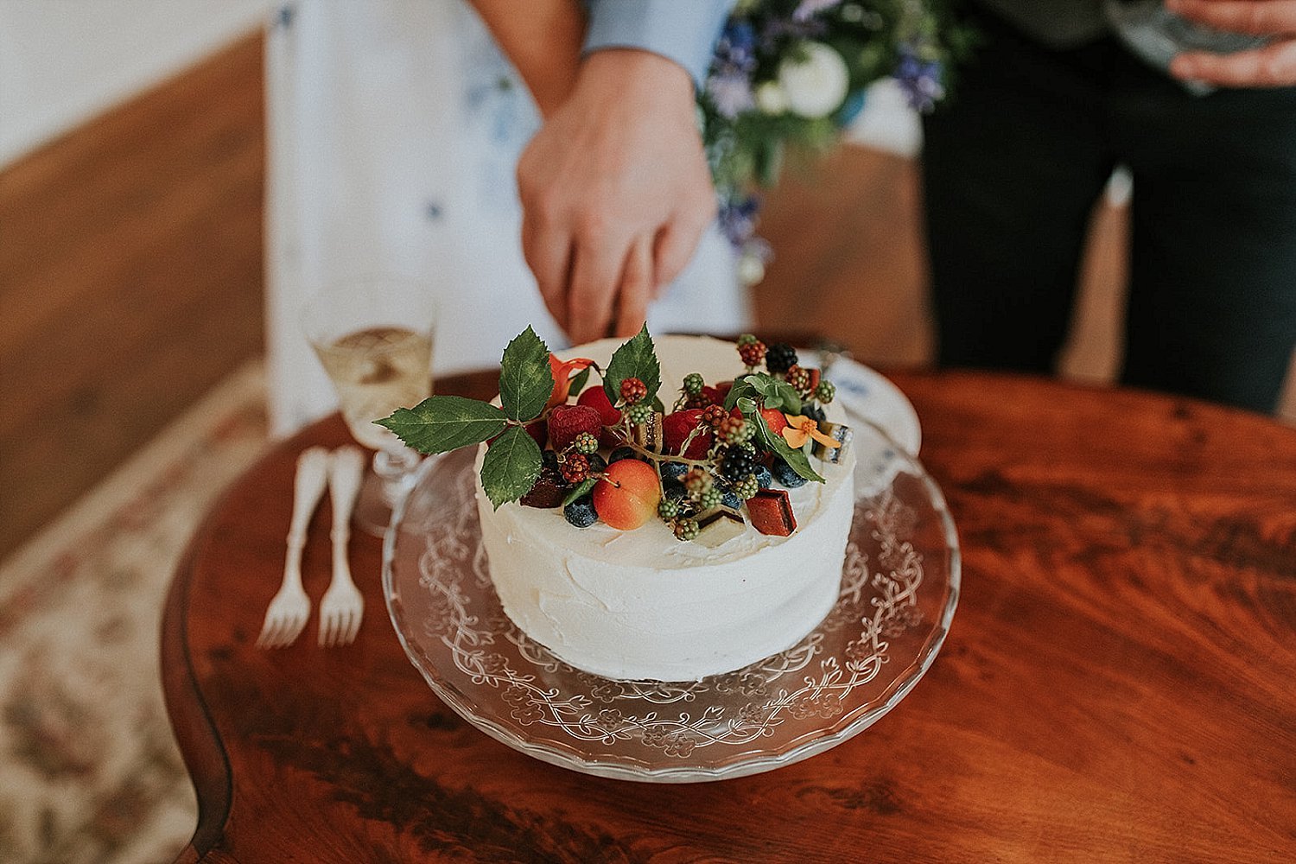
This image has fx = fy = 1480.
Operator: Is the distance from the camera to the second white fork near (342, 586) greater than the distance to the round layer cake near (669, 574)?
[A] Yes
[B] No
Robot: A
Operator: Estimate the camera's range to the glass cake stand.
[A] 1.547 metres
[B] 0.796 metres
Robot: B
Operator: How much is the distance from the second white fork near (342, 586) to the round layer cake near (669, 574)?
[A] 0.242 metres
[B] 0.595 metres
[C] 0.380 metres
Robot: A
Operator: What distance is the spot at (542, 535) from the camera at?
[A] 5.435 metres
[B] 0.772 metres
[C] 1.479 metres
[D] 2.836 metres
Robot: B
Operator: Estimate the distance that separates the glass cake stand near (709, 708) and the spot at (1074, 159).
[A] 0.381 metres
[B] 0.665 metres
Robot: B
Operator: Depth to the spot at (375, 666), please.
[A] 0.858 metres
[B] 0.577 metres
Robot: A
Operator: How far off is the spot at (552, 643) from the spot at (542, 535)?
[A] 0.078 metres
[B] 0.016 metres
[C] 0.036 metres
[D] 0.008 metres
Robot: A
